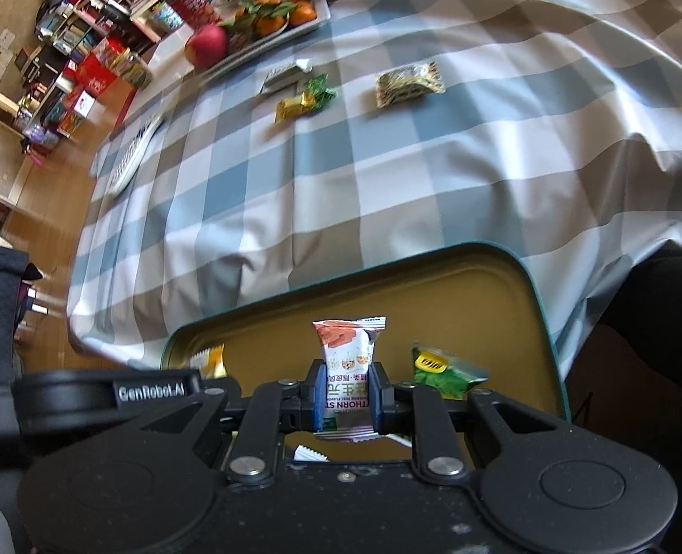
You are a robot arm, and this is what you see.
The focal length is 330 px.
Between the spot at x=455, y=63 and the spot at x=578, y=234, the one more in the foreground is the spot at x=578, y=234.
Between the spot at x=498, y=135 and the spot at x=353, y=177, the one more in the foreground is the spot at x=498, y=135.
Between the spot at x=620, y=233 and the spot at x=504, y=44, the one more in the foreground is the spot at x=620, y=233.
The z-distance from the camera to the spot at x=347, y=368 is 132 millimetres.
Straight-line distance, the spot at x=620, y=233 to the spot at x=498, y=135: 133 millimetres.
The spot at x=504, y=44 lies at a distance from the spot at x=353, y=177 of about 247 millimetres.
